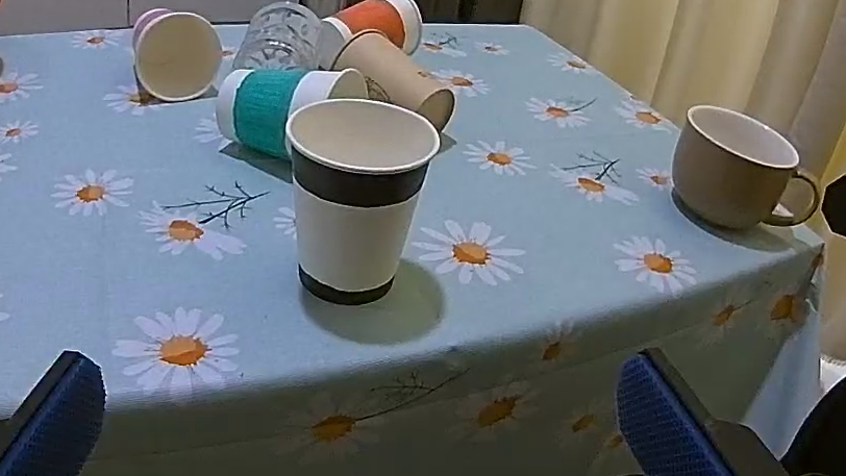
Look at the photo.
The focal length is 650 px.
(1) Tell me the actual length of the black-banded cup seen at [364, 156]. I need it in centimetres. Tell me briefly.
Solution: About 10.7 cm, I think.
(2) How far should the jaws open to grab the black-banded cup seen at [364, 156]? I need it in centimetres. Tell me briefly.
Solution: Roughly 5.8 cm.
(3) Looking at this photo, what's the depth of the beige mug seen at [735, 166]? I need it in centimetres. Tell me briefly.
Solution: Depth: 41.0 cm.
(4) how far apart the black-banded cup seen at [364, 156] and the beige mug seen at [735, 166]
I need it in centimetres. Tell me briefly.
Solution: Around 28.4 cm, point to point.
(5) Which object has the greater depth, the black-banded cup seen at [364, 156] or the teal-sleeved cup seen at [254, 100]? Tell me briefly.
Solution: Probably the teal-sleeved cup.
